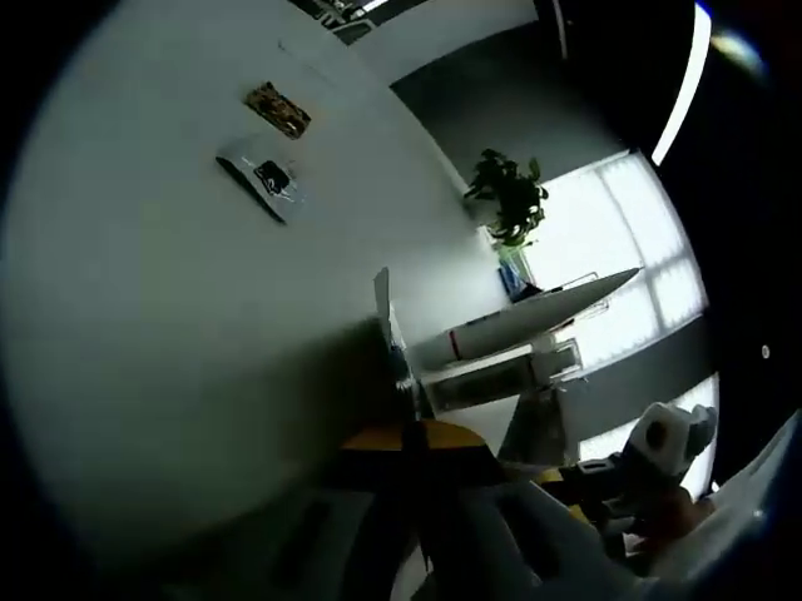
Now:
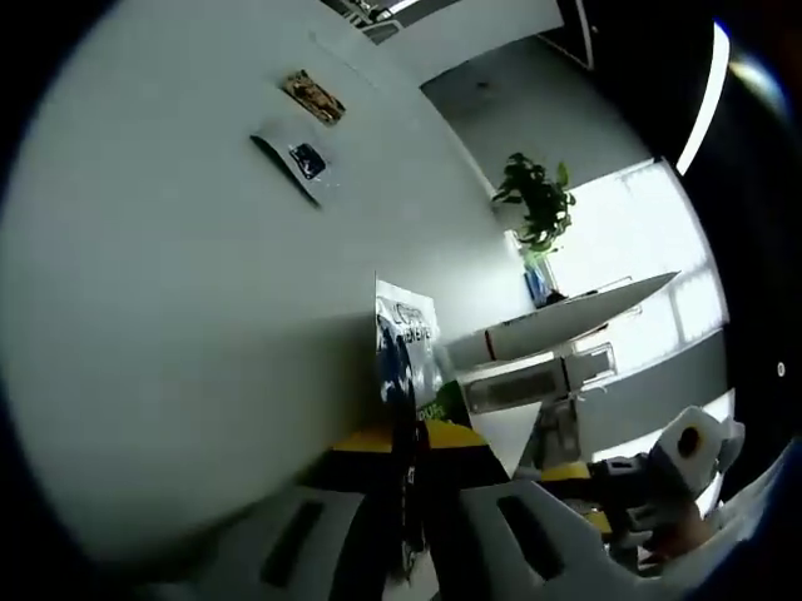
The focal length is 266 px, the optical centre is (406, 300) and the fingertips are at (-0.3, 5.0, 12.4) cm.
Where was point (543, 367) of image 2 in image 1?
[509, 364]
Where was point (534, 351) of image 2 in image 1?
[499, 349]
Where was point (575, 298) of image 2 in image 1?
[541, 295]
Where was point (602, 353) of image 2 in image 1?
[566, 349]
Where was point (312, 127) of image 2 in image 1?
[276, 142]
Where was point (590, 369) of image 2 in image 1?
[556, 365]
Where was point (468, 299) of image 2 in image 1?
[438, 300]
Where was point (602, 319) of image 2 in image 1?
[566, 316]
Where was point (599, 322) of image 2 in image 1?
[564, 318]
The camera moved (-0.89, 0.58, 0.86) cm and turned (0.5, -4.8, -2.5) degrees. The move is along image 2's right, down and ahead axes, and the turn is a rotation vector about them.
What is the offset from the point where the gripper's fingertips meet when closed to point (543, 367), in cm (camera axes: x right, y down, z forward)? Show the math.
In image 1: (509, 364)
Lens distortion: too large to triangulate
Estimated depth ~ 17.3 cm
Right of the camera ~ 10.1 cm
Down from the camera ~ 5.0 cm
From the fingertips = (right, down, depth) - fingertips = (10.1, 5.0, 17.3) - (-0.3, 5.0, 12.4) = (10.4, 0.0, 4.9) cm
If I closed now, would that point be between the fingertips? no
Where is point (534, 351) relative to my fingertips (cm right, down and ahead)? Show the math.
In image 1: (499, 349)
Lens distortion: too large to triangulate
Estimated depth ~ 17.5 cm
Right of the camera ~ 9.4 cm
Down from the camera ~ 3.7 cm
From the fingertips = (right, down, depth) - fingertips = (9.4, 3.7, 17.5) - (-0.3, 5.0, 12.4) = (9.7, -1.3, 5.1) cm
If I closed now, would that point be between the fingertips? no
